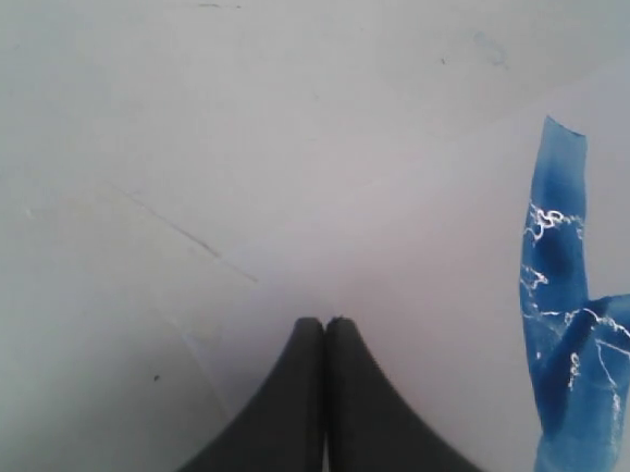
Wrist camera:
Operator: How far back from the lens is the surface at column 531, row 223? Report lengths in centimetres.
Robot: about 17.9 centimetres
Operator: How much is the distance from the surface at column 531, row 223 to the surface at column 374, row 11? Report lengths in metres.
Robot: about 0.098 metres
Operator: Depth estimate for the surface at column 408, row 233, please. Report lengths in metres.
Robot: about 0.159 metres
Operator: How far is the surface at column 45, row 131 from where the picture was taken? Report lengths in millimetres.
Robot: about 134 millimetres
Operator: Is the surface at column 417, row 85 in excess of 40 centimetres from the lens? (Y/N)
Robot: N
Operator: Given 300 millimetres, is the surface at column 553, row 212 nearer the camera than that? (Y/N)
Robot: Y
